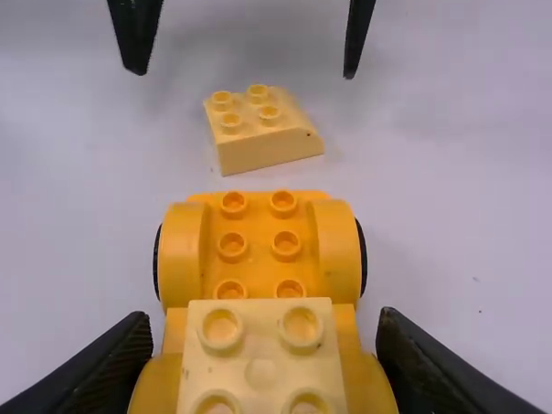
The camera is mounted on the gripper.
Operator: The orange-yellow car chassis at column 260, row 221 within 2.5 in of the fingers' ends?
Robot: Yes.
